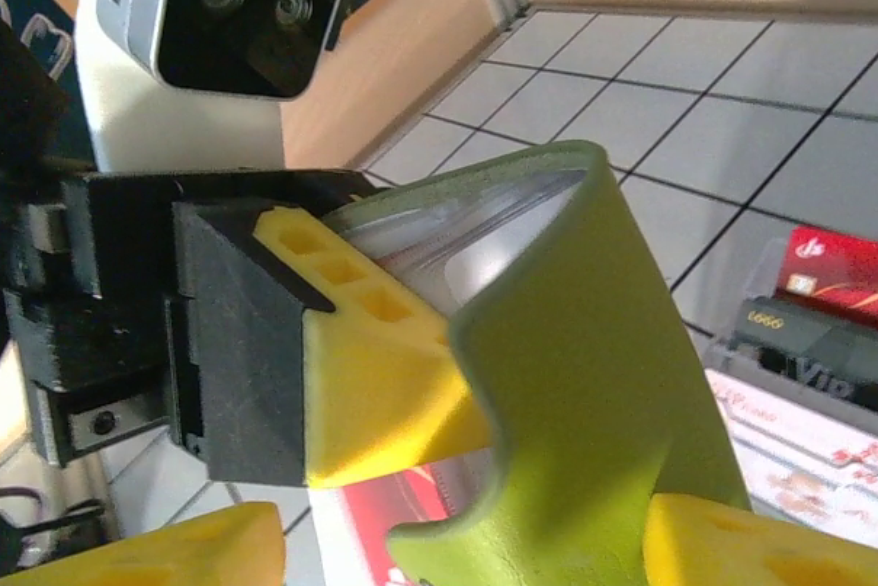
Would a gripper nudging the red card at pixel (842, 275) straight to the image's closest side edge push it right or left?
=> right
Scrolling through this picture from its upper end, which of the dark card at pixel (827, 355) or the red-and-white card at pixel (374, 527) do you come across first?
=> the dark card
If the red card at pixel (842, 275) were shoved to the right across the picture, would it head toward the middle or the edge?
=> the edge
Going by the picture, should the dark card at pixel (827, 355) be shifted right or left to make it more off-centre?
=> right
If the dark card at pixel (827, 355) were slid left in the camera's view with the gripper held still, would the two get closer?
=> yes
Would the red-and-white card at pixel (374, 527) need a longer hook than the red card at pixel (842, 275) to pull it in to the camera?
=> no
